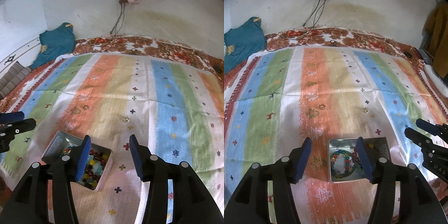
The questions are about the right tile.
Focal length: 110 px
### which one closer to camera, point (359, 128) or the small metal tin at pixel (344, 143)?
The small metal tin at pixel (344, 143).

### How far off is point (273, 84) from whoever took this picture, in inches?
14.1 in.

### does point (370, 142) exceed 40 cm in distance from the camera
Nope.

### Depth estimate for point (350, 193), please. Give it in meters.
0.196 m.

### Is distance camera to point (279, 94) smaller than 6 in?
Nope.

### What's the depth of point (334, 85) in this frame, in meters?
0.393 m.

